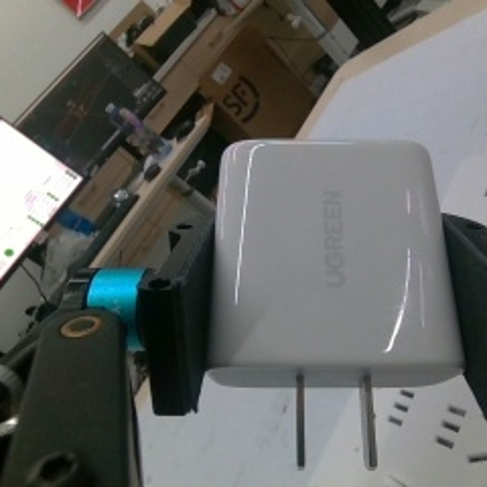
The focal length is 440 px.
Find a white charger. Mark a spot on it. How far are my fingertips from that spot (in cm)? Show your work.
Where the fingertips would meet: at (326, 267), depth ≈ 11.2 cm
White charger: at (335, 309), depth ≈ 9.2 cm
Forward = object depth - fingertip depth = 9.2 - 11.2 = -2.0 cm
Right of the fingertips ≈ 0.0 cm
Down from the fingertips ≈ 0.7 cm
Total distance = √(forward² + right² + down²) = √((-2.0)² + 0.0² + 0.7²) = 2.1 cm
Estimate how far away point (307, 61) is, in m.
2.883
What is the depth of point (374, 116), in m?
0.465
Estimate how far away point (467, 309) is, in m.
0.088
